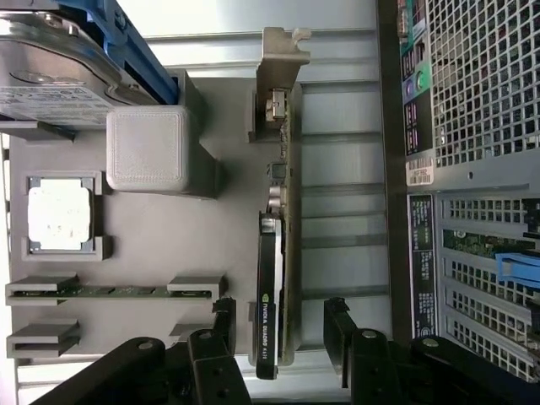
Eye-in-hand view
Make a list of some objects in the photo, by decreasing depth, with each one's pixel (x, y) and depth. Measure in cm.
gray fixture board: [158, 239]; 25.0 cm
CPU processor: [63, 213]; 23.3 cm
metal hard drive: [56, 69]; 13.1 cm
gray plastic box: [150, 149]; 10.9 cm

